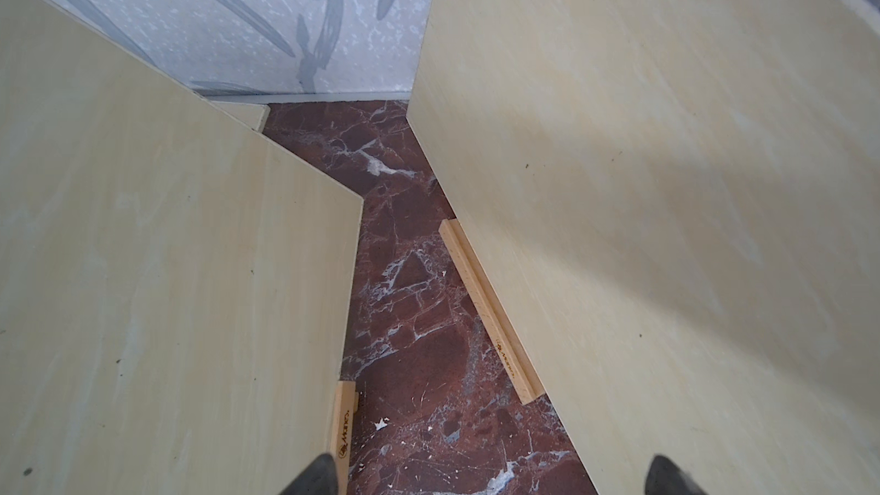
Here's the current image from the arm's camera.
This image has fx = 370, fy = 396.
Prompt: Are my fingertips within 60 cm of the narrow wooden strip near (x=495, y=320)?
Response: yes

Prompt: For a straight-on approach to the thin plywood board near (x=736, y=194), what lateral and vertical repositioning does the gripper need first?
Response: right: 11.7 cm and up: 3.5 cm

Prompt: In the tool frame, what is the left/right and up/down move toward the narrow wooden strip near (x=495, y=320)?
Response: right: 0.4 cm and down: 12.3 cm

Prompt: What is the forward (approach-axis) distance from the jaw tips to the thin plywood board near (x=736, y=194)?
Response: approximately 11.0 cm

